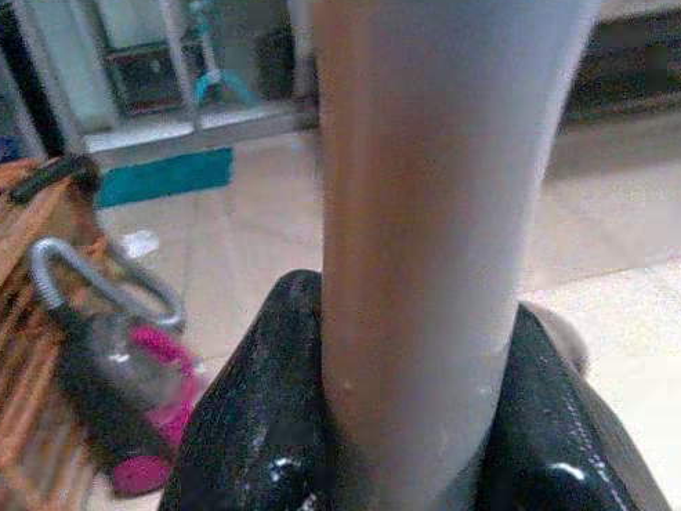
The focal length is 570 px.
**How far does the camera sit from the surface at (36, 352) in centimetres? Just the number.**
88.8

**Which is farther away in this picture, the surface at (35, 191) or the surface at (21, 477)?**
surface at (35, 191)

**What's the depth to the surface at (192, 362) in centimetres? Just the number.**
97.9

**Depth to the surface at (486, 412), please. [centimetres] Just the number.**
6.1

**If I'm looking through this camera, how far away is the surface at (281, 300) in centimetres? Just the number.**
8.1

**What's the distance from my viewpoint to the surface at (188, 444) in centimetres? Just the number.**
6.3

